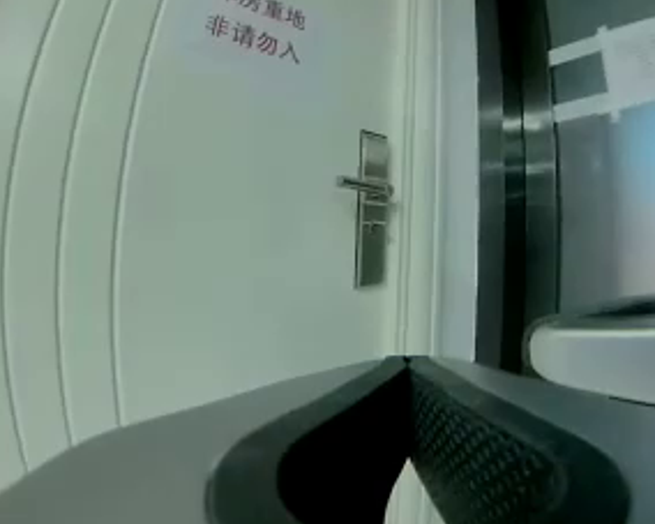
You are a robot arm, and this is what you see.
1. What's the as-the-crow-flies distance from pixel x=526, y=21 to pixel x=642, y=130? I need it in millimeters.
547
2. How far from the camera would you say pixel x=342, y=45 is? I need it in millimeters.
665
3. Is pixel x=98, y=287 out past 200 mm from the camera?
Yep
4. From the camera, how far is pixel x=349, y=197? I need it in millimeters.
702
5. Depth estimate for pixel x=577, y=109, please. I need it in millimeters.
740
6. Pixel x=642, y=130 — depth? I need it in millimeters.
600
